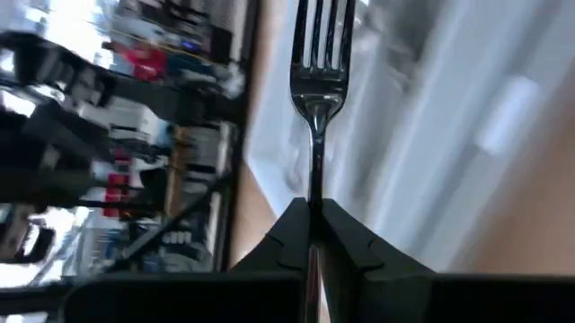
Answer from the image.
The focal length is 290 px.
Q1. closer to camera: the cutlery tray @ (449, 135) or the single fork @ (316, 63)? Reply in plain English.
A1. Out of the cutlery tray @ (449, 135) and the single fork @ (316, 63), closest to the camera is the single fork.

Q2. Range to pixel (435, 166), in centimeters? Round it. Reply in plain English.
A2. Seen from the camera, pixel (435, 166) lies at a depth of 20 cm.

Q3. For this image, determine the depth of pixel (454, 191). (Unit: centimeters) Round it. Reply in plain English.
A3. In this image, the depth of pixel (454, 191) is roughly 19 cm.

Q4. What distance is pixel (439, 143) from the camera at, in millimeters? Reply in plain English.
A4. The range from the camera to pixel (439, 143) is 191 mm.

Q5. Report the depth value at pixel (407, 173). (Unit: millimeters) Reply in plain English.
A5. The distance between the lens and pixel (407, 173) is 197 mm.

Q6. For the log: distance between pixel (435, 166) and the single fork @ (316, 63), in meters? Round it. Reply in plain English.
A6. As the crow flies, pixel (435, 166) to the single fork @ (316, 63) is 0.13 m.

